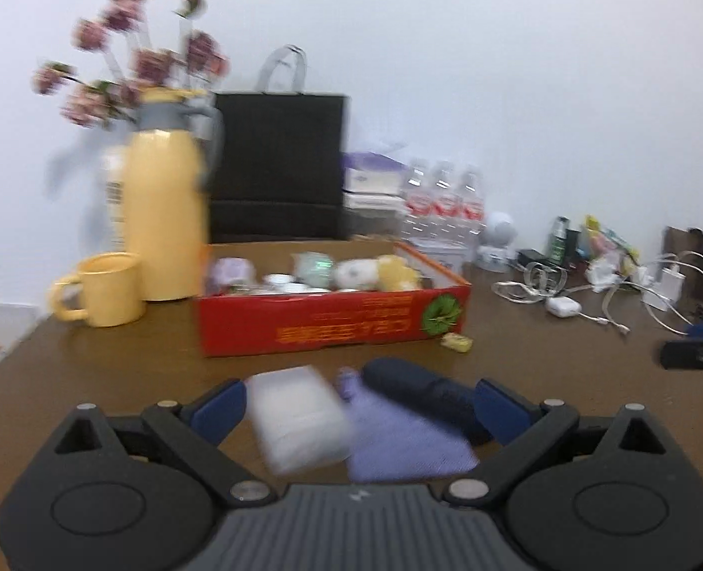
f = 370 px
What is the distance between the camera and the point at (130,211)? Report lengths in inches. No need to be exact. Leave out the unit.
18
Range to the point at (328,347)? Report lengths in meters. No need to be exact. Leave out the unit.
0.43
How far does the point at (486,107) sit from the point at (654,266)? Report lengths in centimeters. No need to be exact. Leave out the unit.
81
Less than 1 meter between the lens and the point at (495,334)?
yes
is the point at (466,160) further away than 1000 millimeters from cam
no
